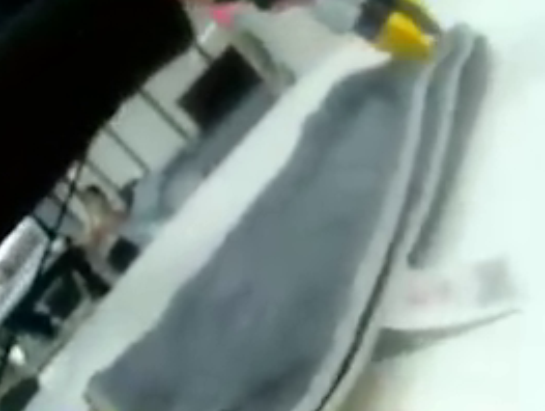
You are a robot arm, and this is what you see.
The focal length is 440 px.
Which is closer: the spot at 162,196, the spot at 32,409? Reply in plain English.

The closer one is the spot at 32,409.

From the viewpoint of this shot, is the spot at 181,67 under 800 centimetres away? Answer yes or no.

Yes

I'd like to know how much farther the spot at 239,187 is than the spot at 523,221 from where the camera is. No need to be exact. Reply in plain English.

46 centimetres, approximately.

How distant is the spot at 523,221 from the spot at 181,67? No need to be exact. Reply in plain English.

Estimated: 444 centimetres.

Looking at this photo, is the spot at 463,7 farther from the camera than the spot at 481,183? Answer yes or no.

Yes

